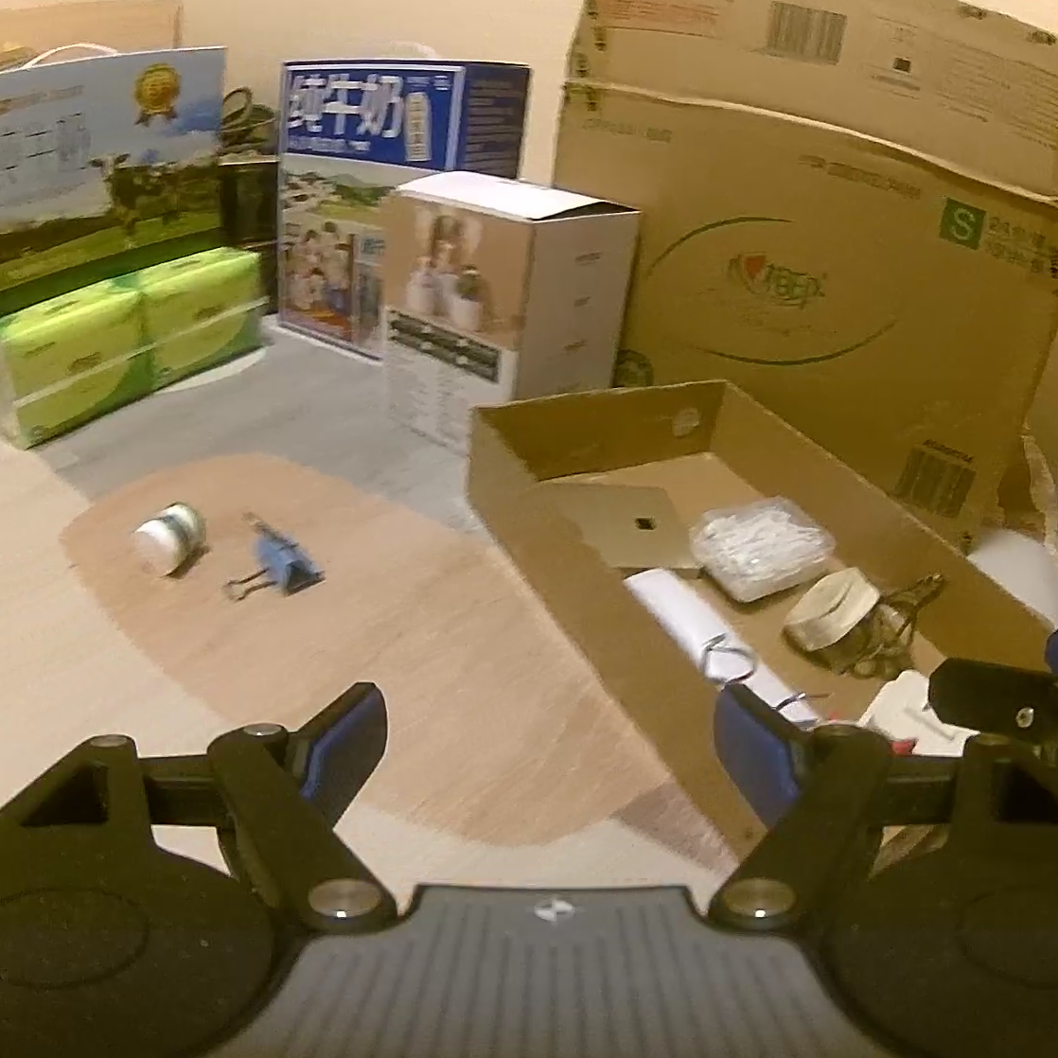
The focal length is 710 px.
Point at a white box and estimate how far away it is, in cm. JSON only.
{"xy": [511, 299], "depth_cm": 42.6}
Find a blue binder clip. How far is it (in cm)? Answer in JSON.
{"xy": [279, 571], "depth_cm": 36.7}
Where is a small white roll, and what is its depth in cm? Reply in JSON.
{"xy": [170, 536], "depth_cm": 35.2}
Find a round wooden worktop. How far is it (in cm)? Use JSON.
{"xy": [402, 644], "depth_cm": 35.0}
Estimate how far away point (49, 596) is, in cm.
32.9
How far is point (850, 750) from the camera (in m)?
0.090
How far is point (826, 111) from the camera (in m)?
0.391
